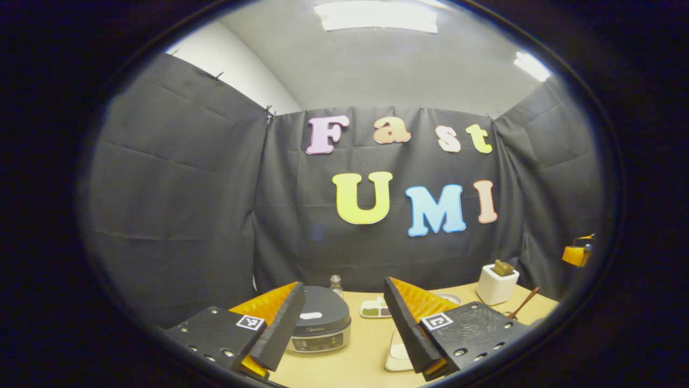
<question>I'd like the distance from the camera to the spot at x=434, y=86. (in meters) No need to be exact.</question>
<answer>Approx. 1.82 meters</answer>
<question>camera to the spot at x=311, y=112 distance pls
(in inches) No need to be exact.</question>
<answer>Approx. 49 inches</answer>
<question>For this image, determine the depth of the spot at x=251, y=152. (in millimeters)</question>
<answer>Approx. 1087 millimeters</answer>
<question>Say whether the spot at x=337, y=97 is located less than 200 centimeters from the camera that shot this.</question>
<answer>No</answer>
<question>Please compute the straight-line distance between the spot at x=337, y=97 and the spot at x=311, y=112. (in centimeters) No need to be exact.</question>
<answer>Approx. 176 centimeters</answer>
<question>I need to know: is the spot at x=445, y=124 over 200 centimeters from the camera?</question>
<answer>No</answer>
